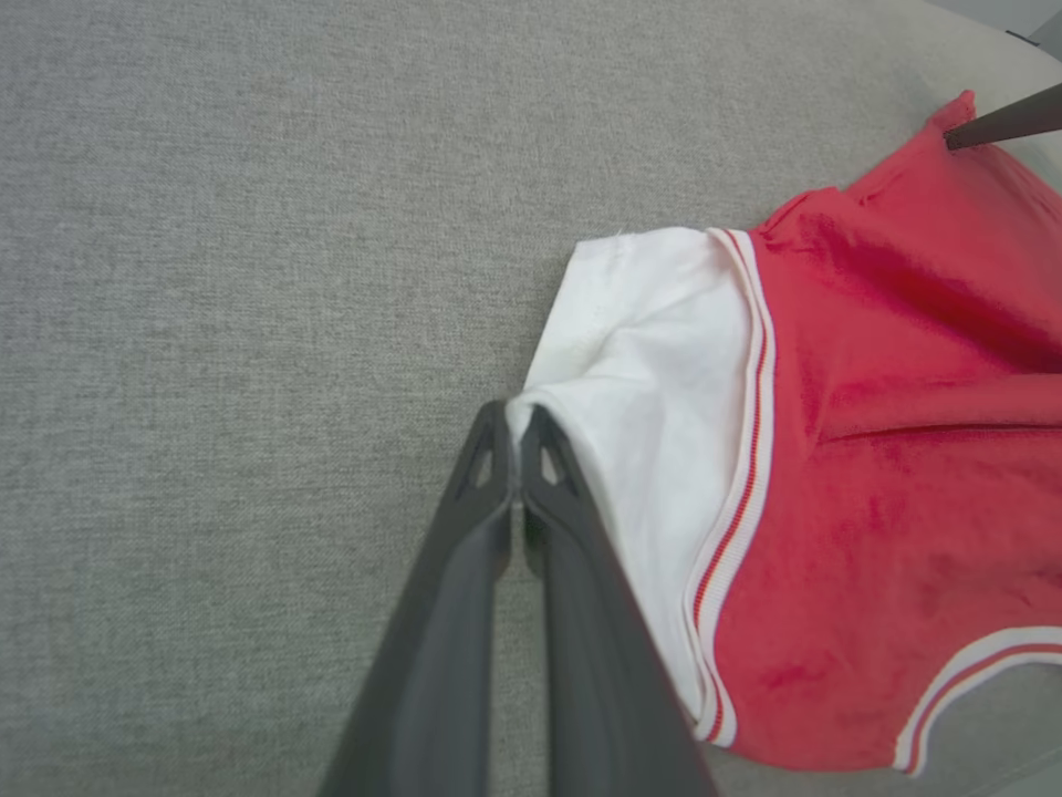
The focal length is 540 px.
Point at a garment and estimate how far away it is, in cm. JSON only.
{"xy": [870, 391], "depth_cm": 20.1}
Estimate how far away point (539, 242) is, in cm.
18.3
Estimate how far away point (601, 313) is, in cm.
16.8
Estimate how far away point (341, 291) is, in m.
0.16
